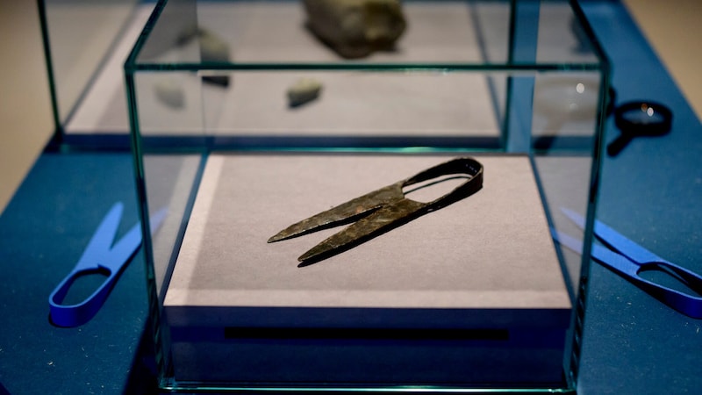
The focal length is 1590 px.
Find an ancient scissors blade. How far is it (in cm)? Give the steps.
Pixel: (341, 212)
Edges: (269, 240), (401, 190)
Span in the image = √((401 − 269)² + (240 − 190)²) = 141 px
Physical span ≈ 6.6 cm
Depth = focal length × physical span / span in the image = 1590 × 6.6 / 141 = 74.4 cm
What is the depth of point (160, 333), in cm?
71.1
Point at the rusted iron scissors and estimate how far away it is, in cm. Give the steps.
Pixel: (381, 210)
Edges: (268, 241), (481, 169)
Span in the image = √((481 − 268)² + (241 − 169)²) = 225 px
Physical span ≈ 10.4 cm
Depth = focal length × physical span / span in the image = 1590 × 10.4 / 225 = 73.5 cm
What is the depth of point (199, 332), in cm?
70.3
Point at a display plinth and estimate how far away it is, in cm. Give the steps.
Pixel: (364, 284)
Edges: (175, 274), (564, 284)
Span in the image = √((564 − 175)² + (284 − 274)²) = 389 px
Physical span ≈ 17.3 cm
Depth = focal length × physical span / span in the image = 1590 × 17.3 / 389 = 70.7 cm
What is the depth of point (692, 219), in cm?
85.0
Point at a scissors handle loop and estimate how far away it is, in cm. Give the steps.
Pixel: (447, 170)
Edges: (402, 186), (482, 173)
Span in the image = √((482 − 402)² + (186 − 173)²) = 81 px
Physical span ≈ 3.9 cm
Depth = focal length × physical span / span in the image = 1590 × 3.9 / 81 = 76.6 cm
